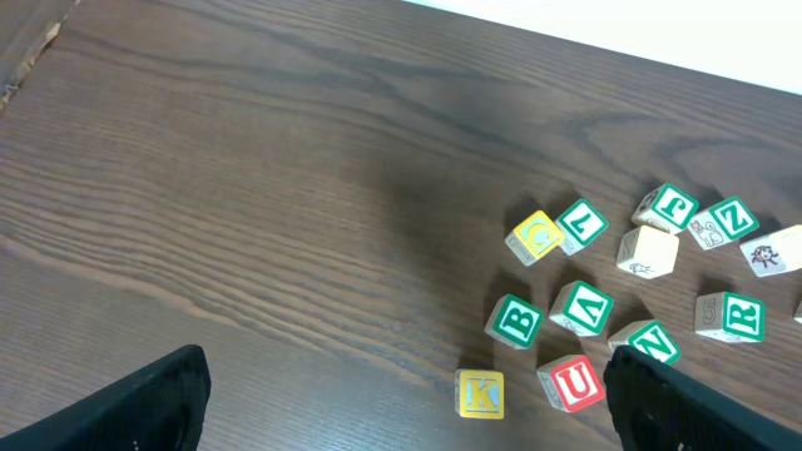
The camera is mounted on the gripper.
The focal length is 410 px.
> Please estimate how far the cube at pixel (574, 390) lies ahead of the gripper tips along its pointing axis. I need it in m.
0.131 meters
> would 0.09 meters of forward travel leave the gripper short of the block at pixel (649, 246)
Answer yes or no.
Yes
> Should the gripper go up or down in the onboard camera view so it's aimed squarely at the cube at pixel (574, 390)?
Down
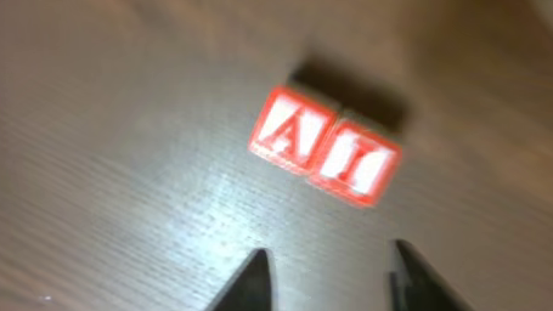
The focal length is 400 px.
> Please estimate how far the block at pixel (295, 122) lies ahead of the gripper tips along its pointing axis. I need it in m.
0.080 meters
